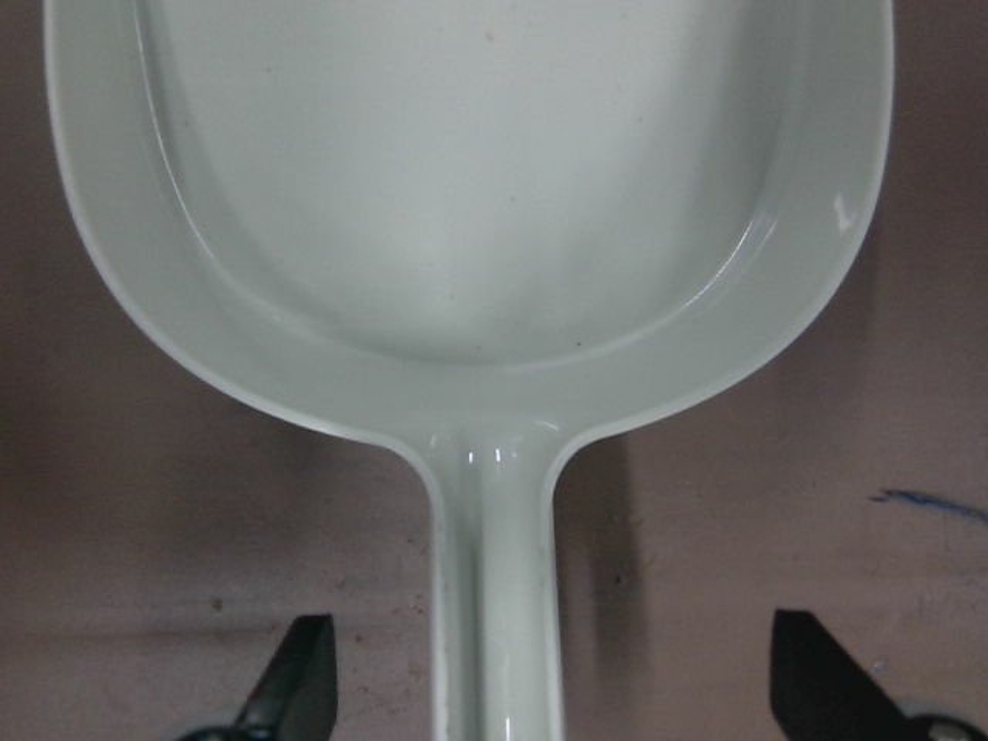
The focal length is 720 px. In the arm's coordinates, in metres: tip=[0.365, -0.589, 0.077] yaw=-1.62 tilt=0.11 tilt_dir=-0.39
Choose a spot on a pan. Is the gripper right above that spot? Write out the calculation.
Pan: pixel (471, 238)
Spot straight below the gripper: (547, 620)
Offset right in the image ~ -0.016 m
Offset up in the image ~ 0.101 m
Image right, in the arm's axes = (cos(yaw), sin(yaw)) = (cos(-1.62), sin(-1.62)) = (-0.049, -0.999)
Image up, in the arm's axes = (-sin(yaw), cos(yaw)) = (0.999, -0.049)
Move = offset right * image right + offset up * image up = -0.016 * (-0.049, -0.999) + 0.101 * (0.999, -0.049) = (0.102, 0.011) m
Target = tip + move = (0.365, -0.589) + (0.102, 0.011) = (0.467, -0.578) m
Distance to move = sqrt(0.102**2 + 0.011**2) = 0.103 m
Lined up (within 0.02 m)? 0.103 >= 0.02, so no
